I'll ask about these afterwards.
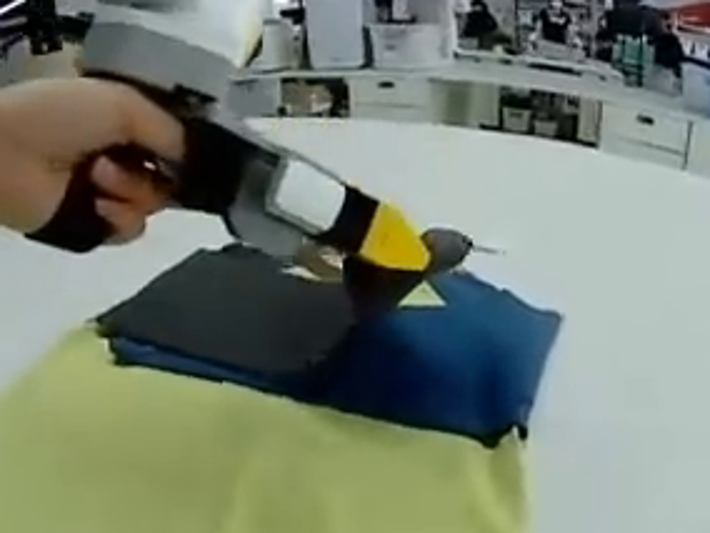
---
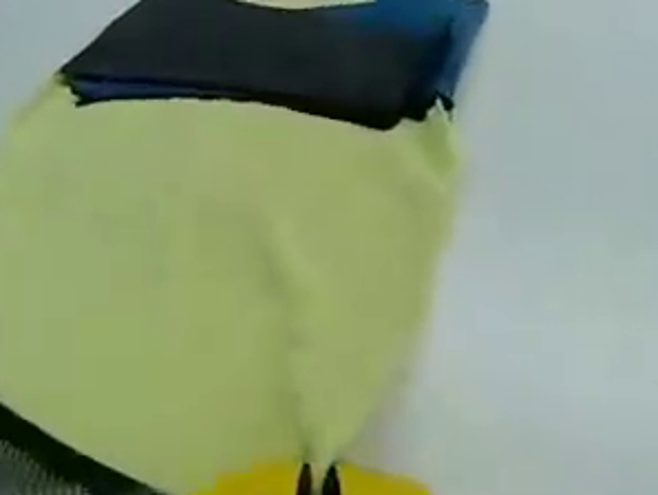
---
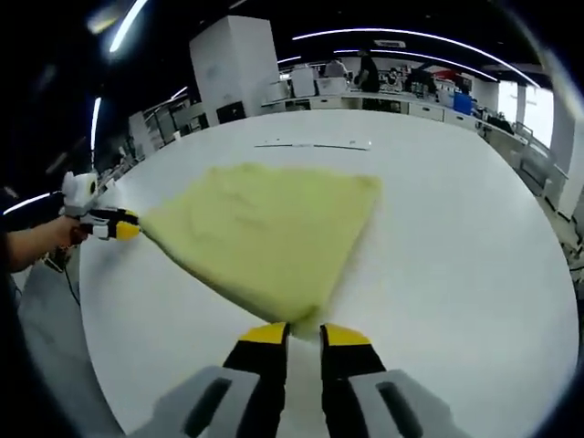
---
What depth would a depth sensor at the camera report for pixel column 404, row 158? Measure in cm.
29.6 cm
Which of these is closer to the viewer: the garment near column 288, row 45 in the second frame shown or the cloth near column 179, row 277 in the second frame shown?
the cloth
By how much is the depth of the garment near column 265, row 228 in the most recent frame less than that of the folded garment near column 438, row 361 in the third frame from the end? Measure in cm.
12.8 cm
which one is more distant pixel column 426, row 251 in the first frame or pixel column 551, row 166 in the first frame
pixel column 551, row 166 in the first frame
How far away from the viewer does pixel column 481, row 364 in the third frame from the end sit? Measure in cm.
32.2 cm
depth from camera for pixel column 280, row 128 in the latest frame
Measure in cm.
57.4 cm
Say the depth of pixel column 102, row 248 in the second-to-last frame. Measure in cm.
21.0 cm
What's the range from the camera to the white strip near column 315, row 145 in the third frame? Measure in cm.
38.6 cm
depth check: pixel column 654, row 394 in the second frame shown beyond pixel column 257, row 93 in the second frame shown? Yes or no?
no
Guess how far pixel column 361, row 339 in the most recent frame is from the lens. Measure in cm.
8.4 cm
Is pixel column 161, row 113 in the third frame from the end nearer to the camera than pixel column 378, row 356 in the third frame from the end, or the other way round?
pixel column 161, row 113 in the third frame from the end
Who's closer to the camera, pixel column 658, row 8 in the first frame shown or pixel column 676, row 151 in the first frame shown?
pixel column 676, row 151 in the first frame shown
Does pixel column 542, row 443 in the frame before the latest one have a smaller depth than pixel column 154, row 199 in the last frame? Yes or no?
yes
